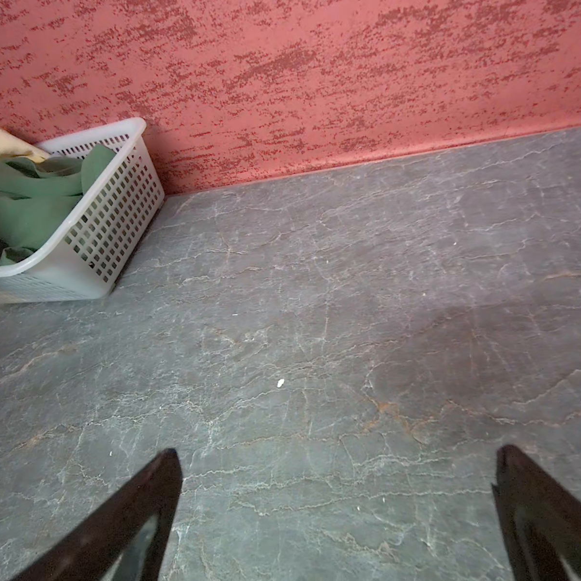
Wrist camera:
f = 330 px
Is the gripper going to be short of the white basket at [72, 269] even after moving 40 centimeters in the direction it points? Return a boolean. False
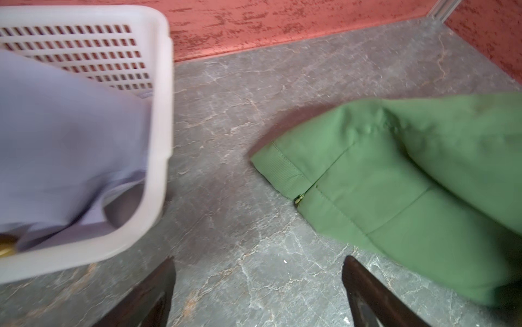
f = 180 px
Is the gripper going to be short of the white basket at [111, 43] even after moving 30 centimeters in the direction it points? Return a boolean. False
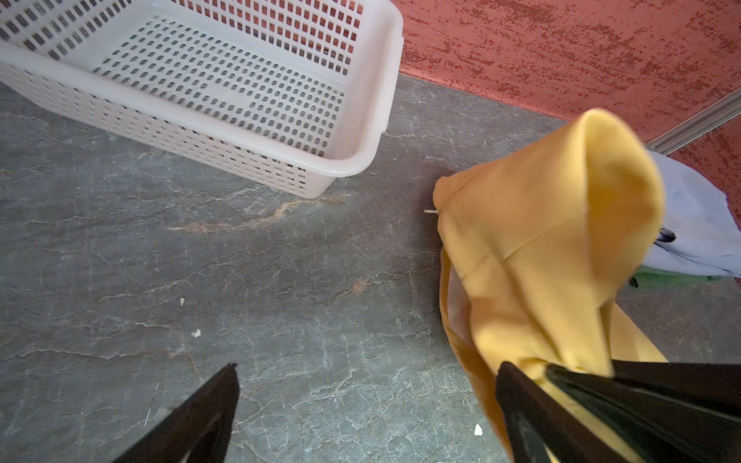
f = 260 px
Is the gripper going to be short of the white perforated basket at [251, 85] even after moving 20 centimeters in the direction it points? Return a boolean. True
